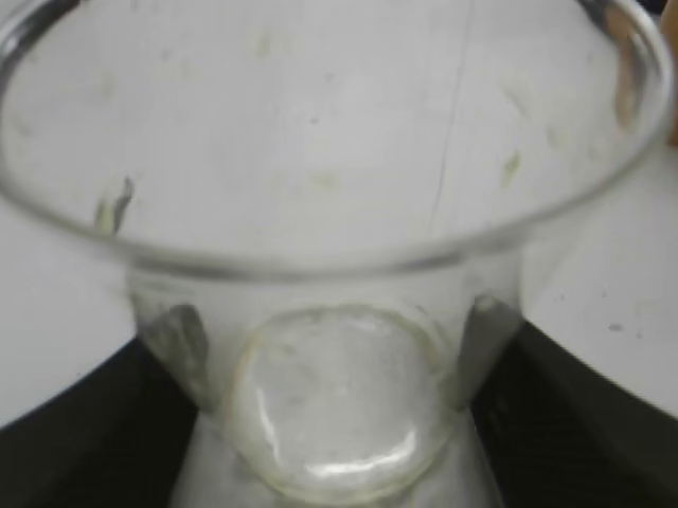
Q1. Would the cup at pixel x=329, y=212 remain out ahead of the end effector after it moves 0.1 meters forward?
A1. no

